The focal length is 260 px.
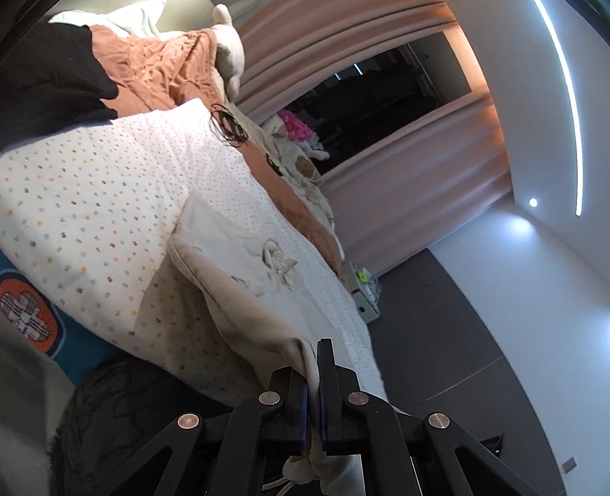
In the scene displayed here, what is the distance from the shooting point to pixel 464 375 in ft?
4.671

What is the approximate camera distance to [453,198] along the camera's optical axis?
2.128 m

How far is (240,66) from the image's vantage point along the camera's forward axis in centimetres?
107.1

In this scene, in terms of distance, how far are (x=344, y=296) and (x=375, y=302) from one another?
1.088 m

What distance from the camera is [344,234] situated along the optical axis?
7.256 feet

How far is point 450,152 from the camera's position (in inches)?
74.85

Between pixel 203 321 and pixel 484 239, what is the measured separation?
2.615 metres

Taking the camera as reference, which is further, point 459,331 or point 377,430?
point 459,331

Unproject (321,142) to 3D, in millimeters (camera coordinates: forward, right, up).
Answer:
(2310, 145, 988)

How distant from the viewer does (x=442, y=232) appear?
2.320 metres

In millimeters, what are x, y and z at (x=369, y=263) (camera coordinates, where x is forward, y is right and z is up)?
(2377, 603, -139)

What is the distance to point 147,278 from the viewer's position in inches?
12.24

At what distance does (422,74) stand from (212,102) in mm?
2246

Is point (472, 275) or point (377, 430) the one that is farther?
point (472, 275)

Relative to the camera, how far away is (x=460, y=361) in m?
1.516

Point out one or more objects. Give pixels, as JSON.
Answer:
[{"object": "black cloth", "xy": [33, 89]}, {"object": "dark cord", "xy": [229, 125]}, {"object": "flower-dotted white cover", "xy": [88, 195]}, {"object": "large beige garment", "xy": [241, 276]}, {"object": "orange-brown quilt", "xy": [156, 77]}]

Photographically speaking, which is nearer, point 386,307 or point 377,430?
point 377,430

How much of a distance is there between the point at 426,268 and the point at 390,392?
3.960 feet
